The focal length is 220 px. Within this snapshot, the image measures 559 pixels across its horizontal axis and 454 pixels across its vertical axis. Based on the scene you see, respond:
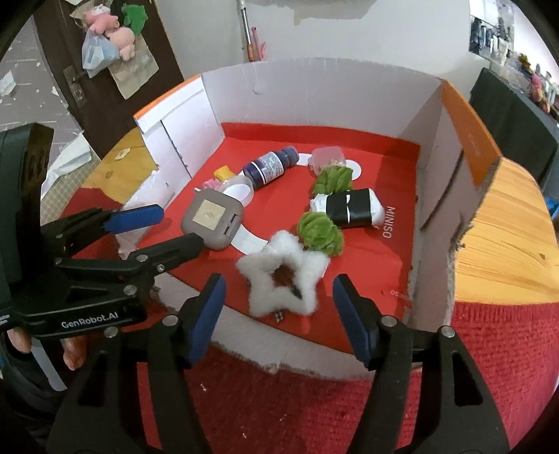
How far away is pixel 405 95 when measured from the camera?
0.15 metres

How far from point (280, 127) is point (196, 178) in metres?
0.12

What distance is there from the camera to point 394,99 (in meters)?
0.16

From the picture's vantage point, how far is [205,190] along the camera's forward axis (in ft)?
0.61

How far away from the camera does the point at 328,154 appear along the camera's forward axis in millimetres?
213

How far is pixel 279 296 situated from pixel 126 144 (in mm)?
552

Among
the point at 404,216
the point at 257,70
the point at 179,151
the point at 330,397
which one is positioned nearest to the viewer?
the point at 330,397

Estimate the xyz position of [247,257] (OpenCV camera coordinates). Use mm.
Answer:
(-22, 25, 157)

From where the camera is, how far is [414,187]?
0.598ft

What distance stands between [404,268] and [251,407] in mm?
152

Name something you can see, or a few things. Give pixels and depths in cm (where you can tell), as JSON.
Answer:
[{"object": "black-and-white roll", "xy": [348, 208], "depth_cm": 16.4}, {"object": "white fluffy star", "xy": [283, 274], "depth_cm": 15.4}, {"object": "small clear tub", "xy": [325, 157]}]

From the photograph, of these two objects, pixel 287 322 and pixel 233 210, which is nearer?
pixel 287 322

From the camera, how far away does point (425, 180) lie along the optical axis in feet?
0.57

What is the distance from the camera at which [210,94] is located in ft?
0.75

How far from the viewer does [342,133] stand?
21.9 cm

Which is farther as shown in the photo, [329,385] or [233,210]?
[233,210]

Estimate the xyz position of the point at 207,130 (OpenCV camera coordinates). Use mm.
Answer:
(-98, -130, 271)

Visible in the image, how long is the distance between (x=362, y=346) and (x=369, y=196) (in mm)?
128
